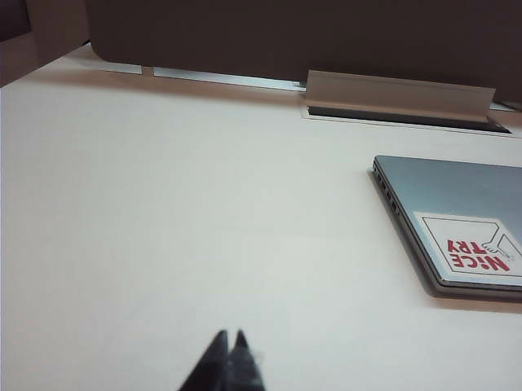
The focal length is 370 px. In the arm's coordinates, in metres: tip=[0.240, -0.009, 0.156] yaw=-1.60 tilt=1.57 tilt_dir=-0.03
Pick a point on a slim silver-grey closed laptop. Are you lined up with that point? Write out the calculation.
Slim silver-grey closed laptop: pixel (457, 221)
Spot straight below the gripper: below the picture
Error right in the picture: about 0.208 m
Error up in the picture: about 0.253 m
Picture right, in the arm's axes = (cos(yaw), sin(yaw)) = (cos(-1.60), sin(-1.60)) = (-0.029, -1.000)
Picture up, in the arm's axes = (-sin(yaw), cos(yaw)) = (1.000, -0.029)
Move = error right * picture right + error up * picture up = 0.208 * (-0.029, -1.000) + 0.253 * (1.000, -0.029) = (0.247, -0.215) m
Target = tip + move = (0.240, -0.009) + (0.247, -0.215) = (0.487, -0.224) m
Length of the move = sqrt(0.247^2 + (-0.215)^2) = 0.327 m
Lined up (within 0.02 m)? 0.327 >= 0.02, so no
